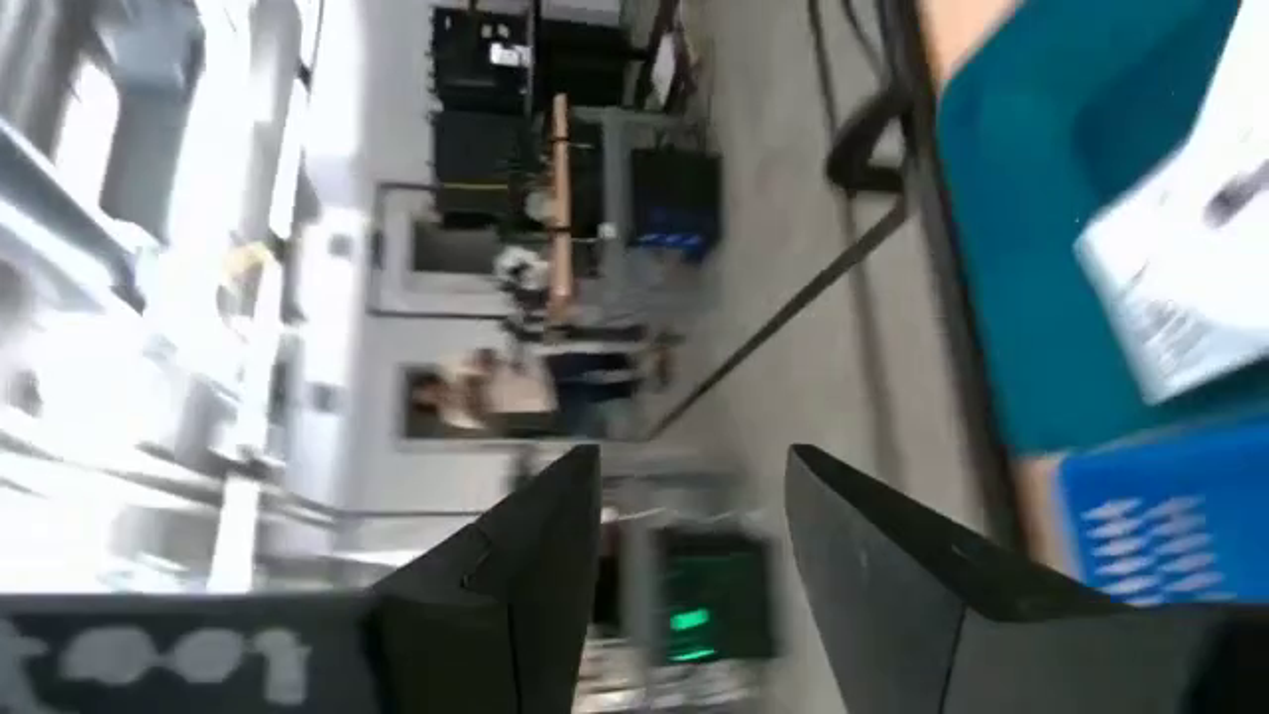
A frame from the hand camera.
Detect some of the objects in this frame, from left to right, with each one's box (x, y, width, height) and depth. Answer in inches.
- black computer tower: [432, 8, 95, 109], 152.2 in
- black computer tower: [432, 109, 93, 109], 159.4 in
- wooden plank: [549, 93, 24, 228], 138.3 in
- black computer tower: [627, 149, 95, 111], 134.8 in
- black monitor: [654, 526, 123, 138], 108.4 in
- teal plastic bin: [938, 0, 331, 454], 12.1 in
- blue plastic basket: [1059, 420, 210, 185], 9.8 in
- white plastic packet: [1075, 2, 194, 401], 9.1 in

